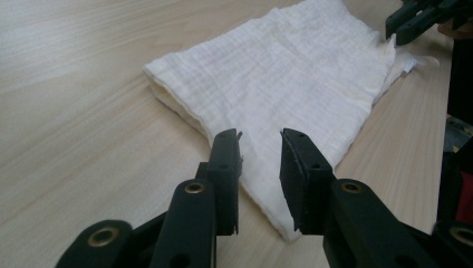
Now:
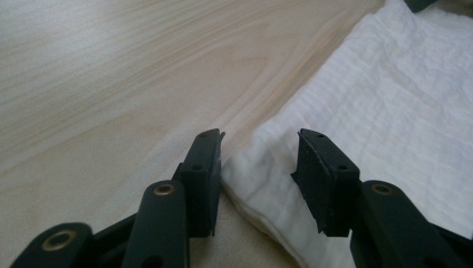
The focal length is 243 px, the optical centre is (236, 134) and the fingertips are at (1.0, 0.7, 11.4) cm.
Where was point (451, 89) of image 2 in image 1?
[323, 55]
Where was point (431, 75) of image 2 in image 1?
[311, 45]
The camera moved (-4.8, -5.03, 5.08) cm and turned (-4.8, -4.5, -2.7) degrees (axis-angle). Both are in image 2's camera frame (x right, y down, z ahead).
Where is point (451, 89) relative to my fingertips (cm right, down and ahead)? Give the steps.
In image 1: (323, 55)
Lens distortion: small
With the camera's turn undone = (323, 55) rotated by (4.8, 4.5, 2.7) degrees = (353, 34)
Disparity in x = 353 - 451 = -98 px
Pixels from centre = 353 - 236 = 117 px
Depth = (focal length · move right - pixels from centre · move ahead) / disparity = (243 · (-4.8) - 117 · 5.08) / (-98) = (-1166.4 - 594.36) / (-98) = -1760.76 / (-98) = 18.0 cm
Right of the camera ≈ 16.1 cm
Down from the camera ≈ -3.3 cm
Offset = (right, down, depth) - fingertips = (16.1, -3.3, 18.0) - (1.0, 0.7, 11.4) = (15.1, -4.0, 6.6) cm
Would the fingertips close on that exact spot? no
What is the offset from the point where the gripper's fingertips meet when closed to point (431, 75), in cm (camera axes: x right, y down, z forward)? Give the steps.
In image 1: (311, 45)
Lens distortion: small
With the camera's turn undone = (311, 45) rotated by (4.8, 4.5, 2.7) degrees = (341, 22)
Disparity in x = 341 - 431 = -90 px
Pixels from centre = 341 - 236 = 105 px
Depth = (focal length · move right - pixels from centre · move ahead) / disparity = (243 · (-4.8) - 105 · 5.08) / (-90) = (-1166.4 - 533.4) / (-90) = -1699.8 / (-90) = 18.9 cm
Right of the camera = (x - centre x) · depth / focal length = (431 - 236) · 18.9 / 243 = 15.2 cm
Down from the camera = (y - centre y) · depth / focal length = (75 - 134) · 18.9 / 243 = -4.6 cm
Offset = (right, down, depth) - fingertips = (15.2, -4.6, 18.9) - (1.0, 0.7, 11.4) = (14.2, -5.3, 7.5) cm
Would the fingertips close on that exact spot? no
